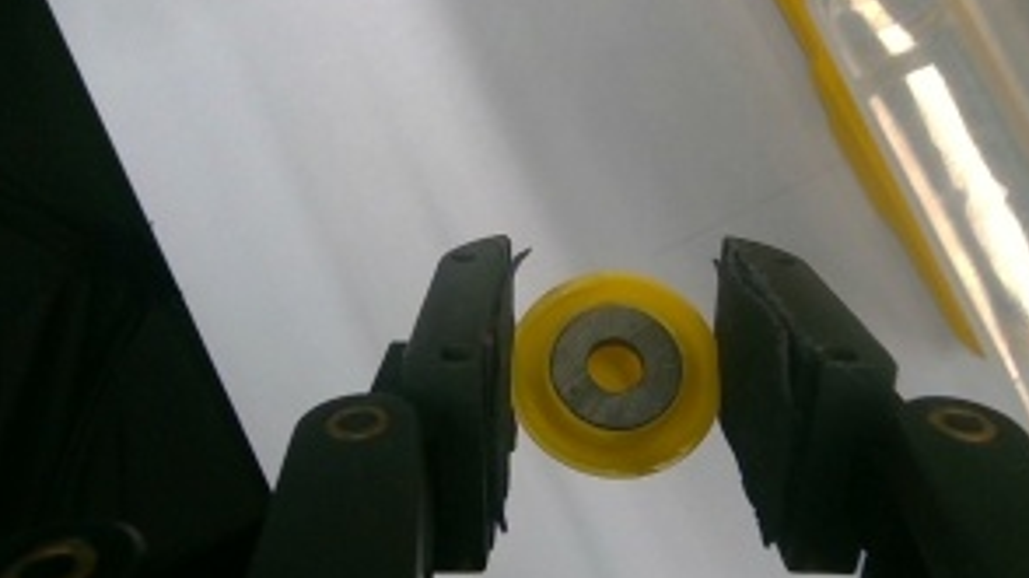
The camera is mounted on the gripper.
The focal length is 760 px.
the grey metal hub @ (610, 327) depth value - 0.09 m.
